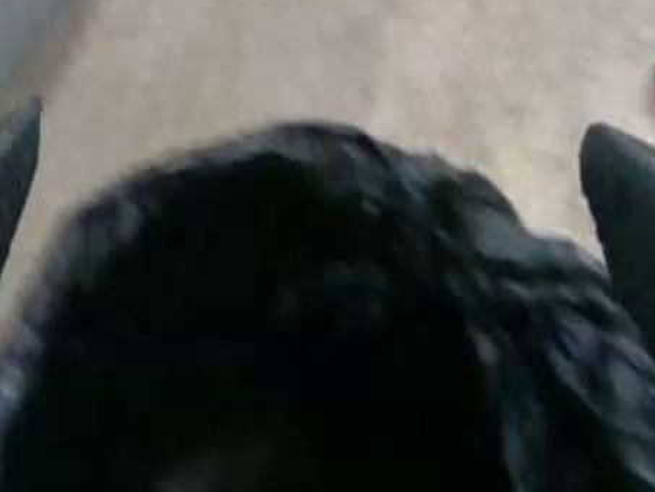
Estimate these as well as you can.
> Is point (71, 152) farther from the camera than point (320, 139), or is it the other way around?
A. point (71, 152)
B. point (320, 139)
A
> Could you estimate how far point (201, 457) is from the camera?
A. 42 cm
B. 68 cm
A
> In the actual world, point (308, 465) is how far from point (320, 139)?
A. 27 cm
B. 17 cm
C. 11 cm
B
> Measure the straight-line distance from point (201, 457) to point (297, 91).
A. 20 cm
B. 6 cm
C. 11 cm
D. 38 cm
D
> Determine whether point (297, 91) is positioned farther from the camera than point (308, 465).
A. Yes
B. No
A
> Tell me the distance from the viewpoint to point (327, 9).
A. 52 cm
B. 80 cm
B
